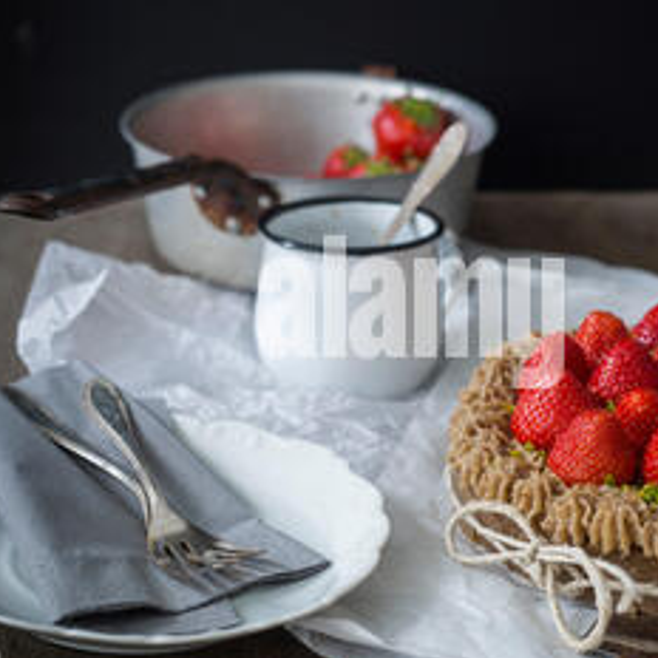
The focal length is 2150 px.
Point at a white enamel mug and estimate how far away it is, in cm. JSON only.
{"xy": [350, 296], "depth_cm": 109.2}
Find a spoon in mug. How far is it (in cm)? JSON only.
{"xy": [429, 177], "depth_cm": 116.4}
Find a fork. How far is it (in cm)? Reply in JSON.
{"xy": [157, 509], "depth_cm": 92.8}
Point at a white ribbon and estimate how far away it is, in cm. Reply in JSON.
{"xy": [560, 571], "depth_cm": 91.8}
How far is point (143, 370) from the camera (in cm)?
115.9
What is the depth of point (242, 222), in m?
1.223
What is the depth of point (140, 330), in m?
1.206
